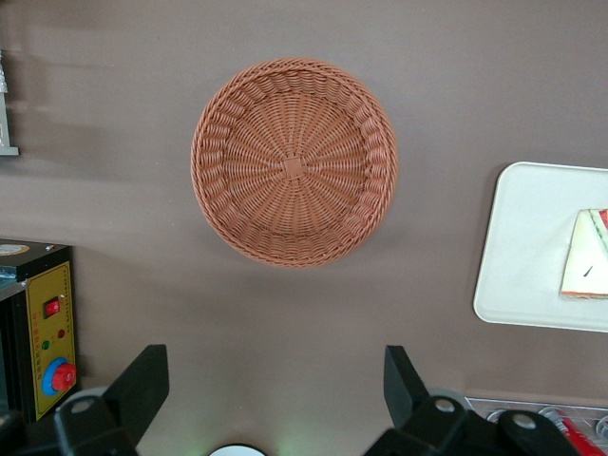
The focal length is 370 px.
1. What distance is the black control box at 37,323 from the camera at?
537 mm
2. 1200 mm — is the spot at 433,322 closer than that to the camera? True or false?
true
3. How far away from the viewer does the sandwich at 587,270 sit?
595 mm
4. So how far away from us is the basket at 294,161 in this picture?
559 mm
